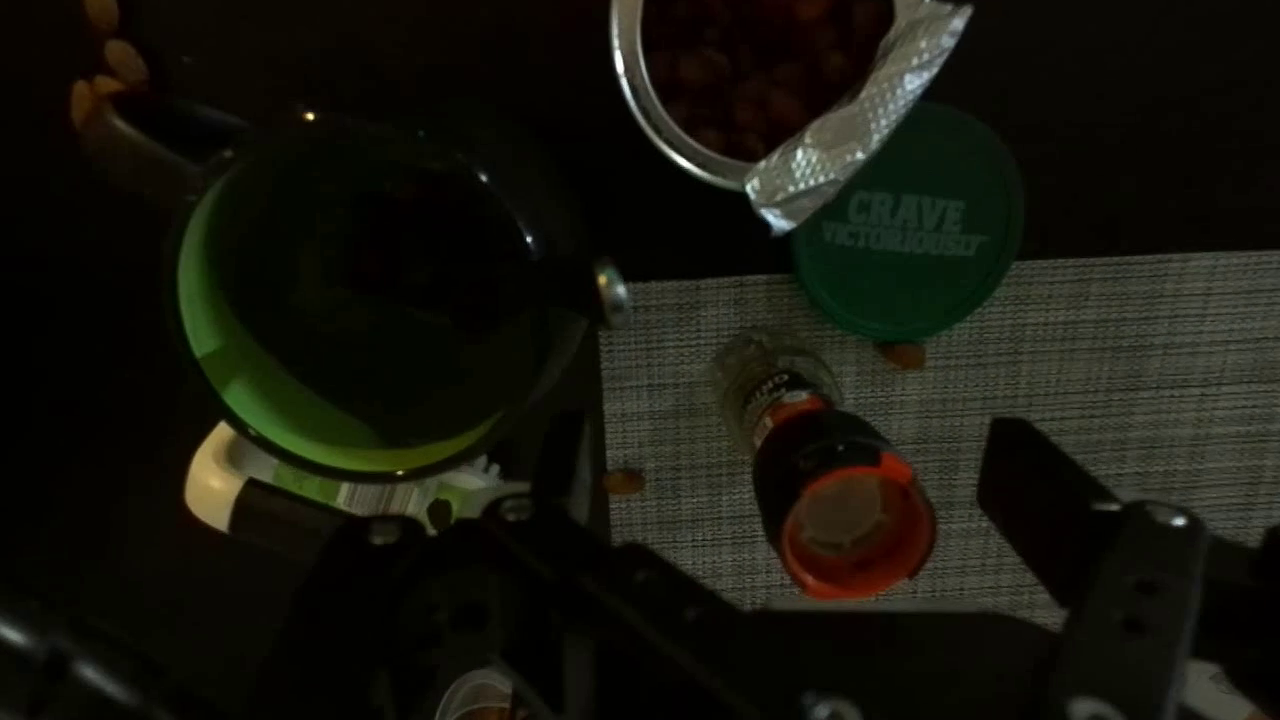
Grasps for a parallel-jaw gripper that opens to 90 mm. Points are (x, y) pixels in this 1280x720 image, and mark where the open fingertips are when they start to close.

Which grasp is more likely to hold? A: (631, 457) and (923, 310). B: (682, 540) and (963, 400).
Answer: B

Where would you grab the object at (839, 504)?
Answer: [[724, 525], [920, 420]]

